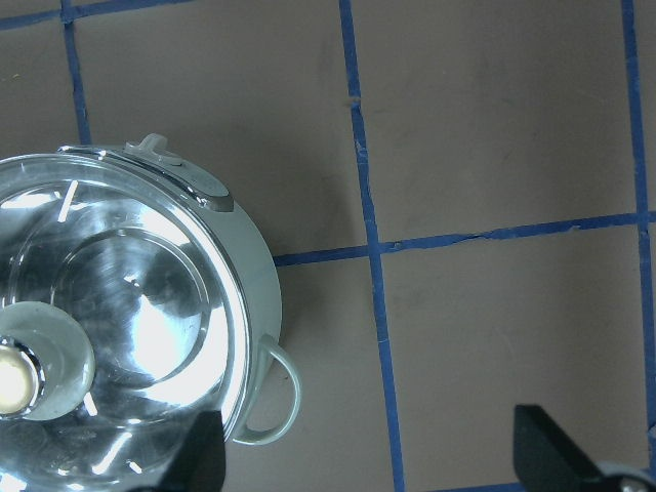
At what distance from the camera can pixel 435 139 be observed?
0.414 m

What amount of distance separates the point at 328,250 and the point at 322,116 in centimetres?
11.8

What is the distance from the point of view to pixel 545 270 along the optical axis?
0.422m

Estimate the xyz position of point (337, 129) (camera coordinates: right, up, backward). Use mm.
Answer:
(7, 102, -416)

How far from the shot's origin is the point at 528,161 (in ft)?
1.356

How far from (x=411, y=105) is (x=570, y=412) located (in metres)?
0.312

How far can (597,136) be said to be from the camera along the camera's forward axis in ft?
1.344

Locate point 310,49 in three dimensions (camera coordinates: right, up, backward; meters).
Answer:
(-0.017, 0.169, -0.410)

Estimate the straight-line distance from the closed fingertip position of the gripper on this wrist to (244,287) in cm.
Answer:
15.8

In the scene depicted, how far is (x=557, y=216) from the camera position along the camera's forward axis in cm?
41.7

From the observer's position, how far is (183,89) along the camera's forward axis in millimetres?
417

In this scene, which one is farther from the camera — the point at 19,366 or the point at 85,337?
the point at 85,337

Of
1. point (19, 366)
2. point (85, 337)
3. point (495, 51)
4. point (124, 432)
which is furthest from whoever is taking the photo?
point (495, 51)

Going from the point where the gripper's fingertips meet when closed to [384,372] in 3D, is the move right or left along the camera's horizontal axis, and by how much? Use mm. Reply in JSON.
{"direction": "right", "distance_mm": 38}

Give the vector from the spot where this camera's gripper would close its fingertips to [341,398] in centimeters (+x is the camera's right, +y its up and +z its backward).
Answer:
(-0.1, -8.2, -27.8)

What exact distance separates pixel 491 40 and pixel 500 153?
9.5 centimetres

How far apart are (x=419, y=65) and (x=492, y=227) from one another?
0.504ft

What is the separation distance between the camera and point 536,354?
1.408ft

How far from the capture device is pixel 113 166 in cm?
29.4

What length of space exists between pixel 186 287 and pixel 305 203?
124 mm

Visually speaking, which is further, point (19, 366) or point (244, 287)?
point (244, 287)

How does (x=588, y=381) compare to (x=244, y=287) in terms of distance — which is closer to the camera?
(x=244, y=287)

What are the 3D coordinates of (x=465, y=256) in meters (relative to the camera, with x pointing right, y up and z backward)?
(0.120, -0.009, -0.423)

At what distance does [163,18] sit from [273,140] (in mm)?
141

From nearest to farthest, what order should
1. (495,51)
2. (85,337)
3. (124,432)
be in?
(85,337) → (124,432) → (495,51)

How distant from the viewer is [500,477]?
1.448 ft

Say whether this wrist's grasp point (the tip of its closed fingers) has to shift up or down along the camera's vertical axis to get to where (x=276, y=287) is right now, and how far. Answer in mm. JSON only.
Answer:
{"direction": "up", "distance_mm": 24}
